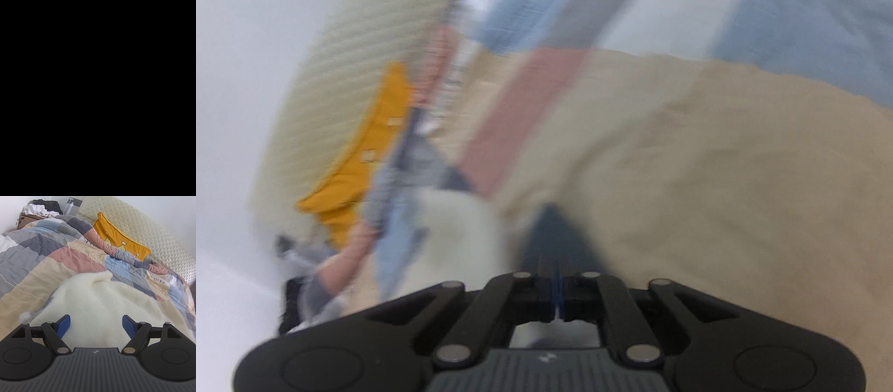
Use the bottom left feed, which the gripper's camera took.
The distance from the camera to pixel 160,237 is 1058 mm.
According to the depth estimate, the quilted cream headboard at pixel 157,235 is 1049 mm from the camera.
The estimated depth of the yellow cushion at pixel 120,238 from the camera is 997 mm.
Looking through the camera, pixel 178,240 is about 1113 mm away.
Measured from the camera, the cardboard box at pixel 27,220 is 772 mm away.
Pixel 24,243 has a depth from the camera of 381 mm.
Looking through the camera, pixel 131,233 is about 1082 mm away.
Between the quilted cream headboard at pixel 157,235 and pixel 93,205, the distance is 790 mm.
